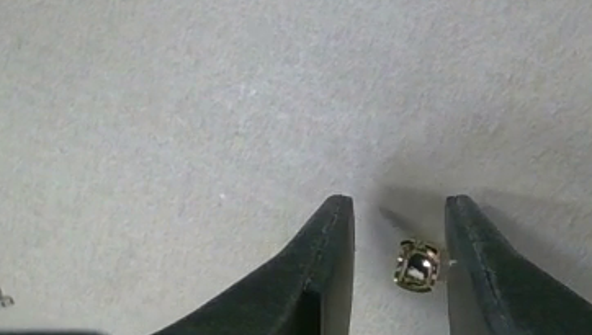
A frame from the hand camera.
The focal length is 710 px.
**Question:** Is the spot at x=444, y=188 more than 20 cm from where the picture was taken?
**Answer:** no

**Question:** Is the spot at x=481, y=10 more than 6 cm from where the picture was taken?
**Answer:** yes

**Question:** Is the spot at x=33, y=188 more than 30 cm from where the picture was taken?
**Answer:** no

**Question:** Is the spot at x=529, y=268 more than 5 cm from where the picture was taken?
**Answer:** yes

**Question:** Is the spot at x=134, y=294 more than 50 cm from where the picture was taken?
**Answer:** no

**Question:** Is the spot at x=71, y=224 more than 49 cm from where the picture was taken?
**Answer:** no

